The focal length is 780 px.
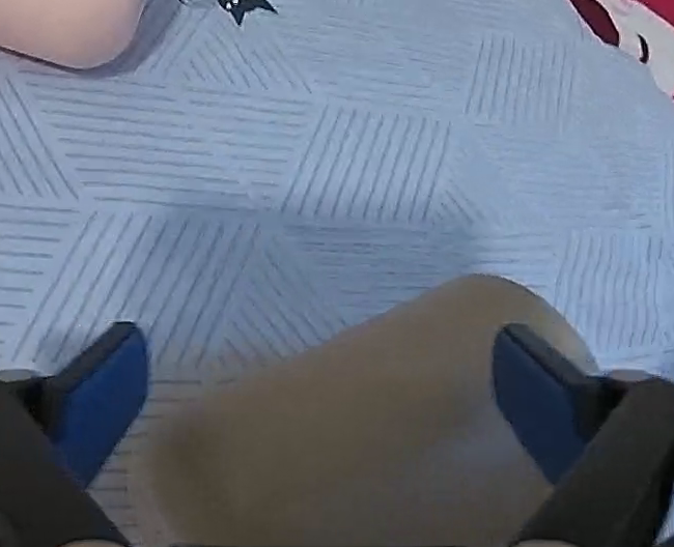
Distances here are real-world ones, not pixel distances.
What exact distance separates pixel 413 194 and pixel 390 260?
0.105 ft

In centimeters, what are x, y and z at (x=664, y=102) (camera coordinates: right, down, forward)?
(18.0, -8.9, 39.0)

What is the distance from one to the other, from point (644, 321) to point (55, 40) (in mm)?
248

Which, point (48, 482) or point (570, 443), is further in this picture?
point (570, 443)

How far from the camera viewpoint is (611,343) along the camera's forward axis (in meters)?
0.291

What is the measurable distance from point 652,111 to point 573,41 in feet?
0.182

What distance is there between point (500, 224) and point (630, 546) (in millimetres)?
236

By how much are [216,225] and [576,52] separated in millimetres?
221

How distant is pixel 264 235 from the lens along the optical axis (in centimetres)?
25.5

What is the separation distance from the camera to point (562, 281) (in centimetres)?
29.5

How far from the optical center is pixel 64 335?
21.6 cm

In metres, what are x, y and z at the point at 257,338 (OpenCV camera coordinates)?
(-0.024, 0.020, 0.238)

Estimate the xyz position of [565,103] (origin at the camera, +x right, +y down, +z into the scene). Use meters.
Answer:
(0.108, -0.078, 0.345)

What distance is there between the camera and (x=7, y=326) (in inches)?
8.22

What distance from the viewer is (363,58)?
308 millimetres

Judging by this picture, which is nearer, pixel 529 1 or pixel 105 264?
pixel 105 264

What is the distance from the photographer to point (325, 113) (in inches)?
11.30

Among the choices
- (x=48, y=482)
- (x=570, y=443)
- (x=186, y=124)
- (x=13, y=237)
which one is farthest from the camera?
(x=186, y=124)

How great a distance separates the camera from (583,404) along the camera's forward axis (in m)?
0.112

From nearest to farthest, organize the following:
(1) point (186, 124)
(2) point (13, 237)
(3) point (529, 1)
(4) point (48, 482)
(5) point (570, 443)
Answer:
(4) point (48, 482)
(5) point (570, 443)
(2) point (13, 237)
(1) point (186, 124)
(3) point (529, 1)

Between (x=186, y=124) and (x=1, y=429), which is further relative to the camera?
(x=186, y=124)

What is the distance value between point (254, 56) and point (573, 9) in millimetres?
217

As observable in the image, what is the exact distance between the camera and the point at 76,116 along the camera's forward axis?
247mm
